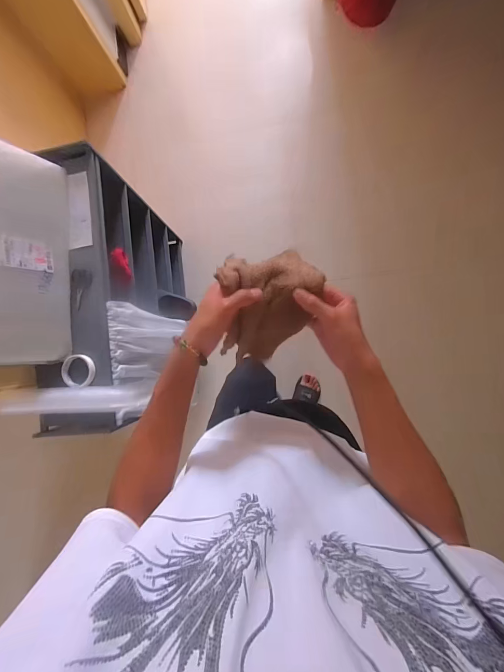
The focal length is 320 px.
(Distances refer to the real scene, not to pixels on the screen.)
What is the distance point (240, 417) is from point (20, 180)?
0.76 metres

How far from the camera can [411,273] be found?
2.12 metres

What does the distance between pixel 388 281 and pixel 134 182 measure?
1711mm

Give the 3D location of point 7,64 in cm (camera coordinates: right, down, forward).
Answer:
(-101.8, -112.6, 131.0)

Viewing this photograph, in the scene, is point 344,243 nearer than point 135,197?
No

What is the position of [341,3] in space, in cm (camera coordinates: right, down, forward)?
(45.9, -172.7, 172.0)

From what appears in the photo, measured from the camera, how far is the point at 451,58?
169.7 cm

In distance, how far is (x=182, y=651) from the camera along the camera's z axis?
0.655 feet

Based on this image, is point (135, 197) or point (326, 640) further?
point (135, 197)

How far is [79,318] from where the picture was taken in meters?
0.86

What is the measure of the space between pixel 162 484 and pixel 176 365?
155 millimetres

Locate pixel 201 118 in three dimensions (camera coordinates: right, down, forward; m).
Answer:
(-0.316, -1.335, 1.981)

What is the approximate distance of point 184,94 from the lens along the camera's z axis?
76.00 inches

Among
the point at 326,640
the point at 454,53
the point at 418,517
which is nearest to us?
the point at 326,640

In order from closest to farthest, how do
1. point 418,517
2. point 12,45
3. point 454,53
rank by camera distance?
point 418,517 < point 12,45 < point 454,53

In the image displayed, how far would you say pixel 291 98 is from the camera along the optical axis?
2079 millimetres

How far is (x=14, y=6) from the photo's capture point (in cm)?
132.4

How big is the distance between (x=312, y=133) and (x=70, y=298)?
2062 millimetres

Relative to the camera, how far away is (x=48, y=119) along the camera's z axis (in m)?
1.51

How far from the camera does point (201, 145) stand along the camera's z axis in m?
2.04

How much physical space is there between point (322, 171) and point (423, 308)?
3.825 ft

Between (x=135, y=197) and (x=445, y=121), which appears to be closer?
(x=135, y=197)
